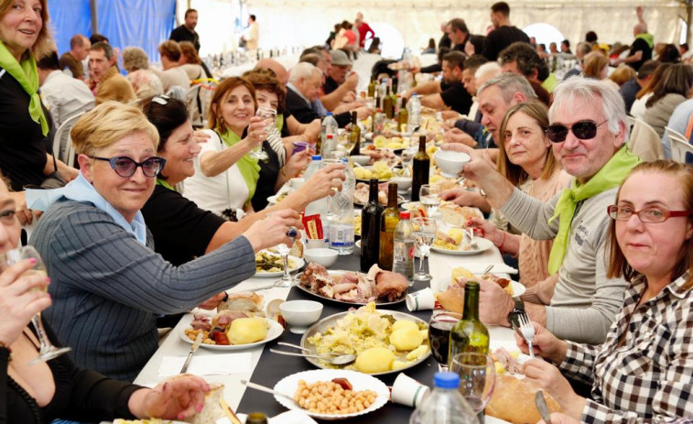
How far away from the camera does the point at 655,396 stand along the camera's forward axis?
154 cm

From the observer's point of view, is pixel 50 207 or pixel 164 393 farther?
pixel 50 207

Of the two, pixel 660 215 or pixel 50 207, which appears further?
pixel 50 207

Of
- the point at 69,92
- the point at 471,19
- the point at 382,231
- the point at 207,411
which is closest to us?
the point at 207,411

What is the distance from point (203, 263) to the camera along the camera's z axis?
1.92 m

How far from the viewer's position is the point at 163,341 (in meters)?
2.04

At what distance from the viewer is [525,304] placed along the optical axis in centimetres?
221

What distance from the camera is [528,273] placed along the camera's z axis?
3180mm

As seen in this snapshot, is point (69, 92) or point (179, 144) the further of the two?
point (69, 92)

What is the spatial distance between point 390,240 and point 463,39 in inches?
355

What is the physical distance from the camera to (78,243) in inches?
72.0

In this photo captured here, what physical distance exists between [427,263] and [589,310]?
2.41 ft

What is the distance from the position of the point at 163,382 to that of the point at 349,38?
1221 centimetres

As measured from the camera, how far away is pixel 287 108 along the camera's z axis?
6238mm

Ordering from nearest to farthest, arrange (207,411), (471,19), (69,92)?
(207,411)
(69,92)
(471,19)

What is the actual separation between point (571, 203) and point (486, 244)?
54cm

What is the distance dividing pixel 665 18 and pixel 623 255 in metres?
20.4

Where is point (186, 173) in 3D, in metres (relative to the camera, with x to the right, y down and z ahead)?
(-0.66, -0.16, 2.82)

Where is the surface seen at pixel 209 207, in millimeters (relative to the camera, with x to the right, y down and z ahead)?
(-781, -26, 3877)

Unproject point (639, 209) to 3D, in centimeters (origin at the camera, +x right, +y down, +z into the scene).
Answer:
(72, -1, 167)

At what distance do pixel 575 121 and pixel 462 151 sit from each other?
1.09 meters

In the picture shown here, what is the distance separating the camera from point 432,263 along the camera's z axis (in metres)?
2.74

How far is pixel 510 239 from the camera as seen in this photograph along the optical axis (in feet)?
11.3
